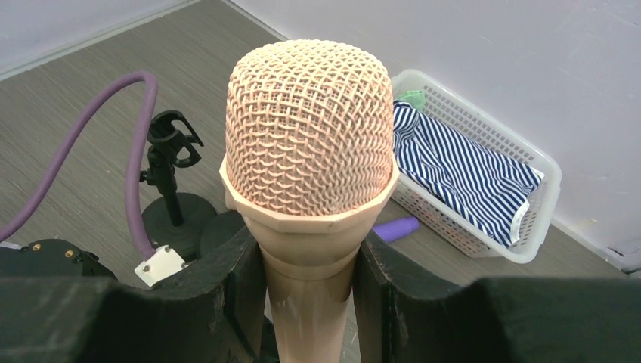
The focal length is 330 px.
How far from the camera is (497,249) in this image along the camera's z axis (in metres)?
0.468

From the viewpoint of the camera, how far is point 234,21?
781 millimetres

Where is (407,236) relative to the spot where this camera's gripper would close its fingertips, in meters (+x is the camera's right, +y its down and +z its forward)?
(0.161, 0.070, 0.418)

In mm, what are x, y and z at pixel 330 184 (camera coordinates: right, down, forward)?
(3, 0, 81)

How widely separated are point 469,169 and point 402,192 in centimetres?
15.2

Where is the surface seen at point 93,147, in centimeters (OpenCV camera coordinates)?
(-36.4, -6.2, 52.8)

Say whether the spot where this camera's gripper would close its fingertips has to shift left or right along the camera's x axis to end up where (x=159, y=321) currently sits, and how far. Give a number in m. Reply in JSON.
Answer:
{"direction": "left", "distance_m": 0.019}

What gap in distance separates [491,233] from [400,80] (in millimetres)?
322

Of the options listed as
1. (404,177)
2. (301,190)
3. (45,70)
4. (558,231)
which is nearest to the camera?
(301,190)

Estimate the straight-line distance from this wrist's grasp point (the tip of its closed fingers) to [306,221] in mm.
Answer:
68

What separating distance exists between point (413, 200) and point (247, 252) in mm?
476

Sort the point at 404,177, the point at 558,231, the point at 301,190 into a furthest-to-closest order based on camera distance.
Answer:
the point at 558,231
the point at 404,177
the point at 301,190

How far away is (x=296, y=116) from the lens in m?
0.075

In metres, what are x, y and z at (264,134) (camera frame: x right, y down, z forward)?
(-0.012, -0.012, 0.078)

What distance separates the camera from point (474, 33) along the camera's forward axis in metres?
0.561

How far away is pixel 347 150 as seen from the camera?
0.260 ft

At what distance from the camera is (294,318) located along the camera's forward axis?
0.119 m

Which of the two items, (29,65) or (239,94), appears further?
(29,65)

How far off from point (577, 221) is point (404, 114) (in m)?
0.438

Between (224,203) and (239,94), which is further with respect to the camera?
(224,203)

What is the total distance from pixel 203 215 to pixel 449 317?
48.7cm

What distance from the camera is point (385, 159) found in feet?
0.292

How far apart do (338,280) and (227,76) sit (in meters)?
0.655

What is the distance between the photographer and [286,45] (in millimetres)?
86

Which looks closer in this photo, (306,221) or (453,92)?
(306,221)

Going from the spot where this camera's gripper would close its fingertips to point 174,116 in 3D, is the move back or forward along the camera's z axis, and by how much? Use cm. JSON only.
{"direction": "forward", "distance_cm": 15.9}

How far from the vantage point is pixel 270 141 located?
78mm
